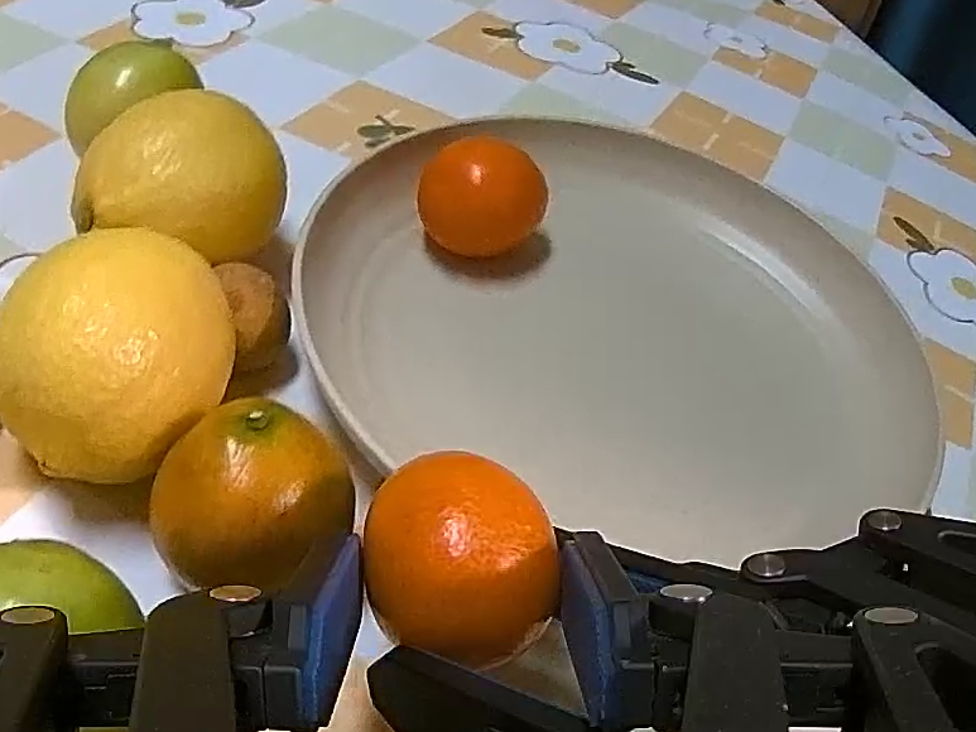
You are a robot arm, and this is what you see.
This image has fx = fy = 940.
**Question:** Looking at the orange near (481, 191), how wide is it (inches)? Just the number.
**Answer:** 1.6

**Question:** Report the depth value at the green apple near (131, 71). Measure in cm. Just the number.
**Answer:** 27.4

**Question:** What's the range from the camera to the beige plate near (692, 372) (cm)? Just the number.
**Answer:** 27.9

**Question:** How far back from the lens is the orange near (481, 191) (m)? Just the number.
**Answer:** 0.281

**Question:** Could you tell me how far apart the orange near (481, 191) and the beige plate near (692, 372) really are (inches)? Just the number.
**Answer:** 3.3

